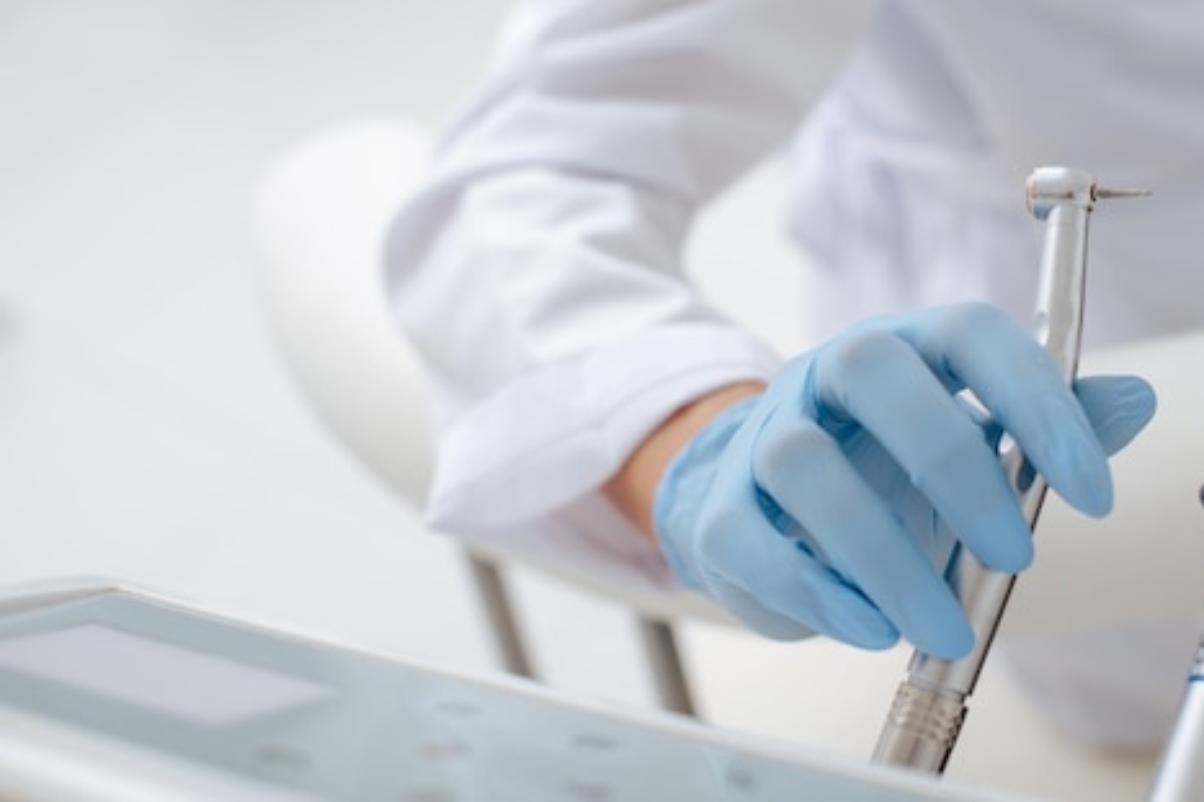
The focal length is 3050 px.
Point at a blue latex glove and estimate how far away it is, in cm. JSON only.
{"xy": [883, 475], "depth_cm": 67.9}
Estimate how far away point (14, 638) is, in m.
0.589
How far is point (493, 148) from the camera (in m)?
0.853
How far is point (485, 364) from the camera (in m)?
0.827
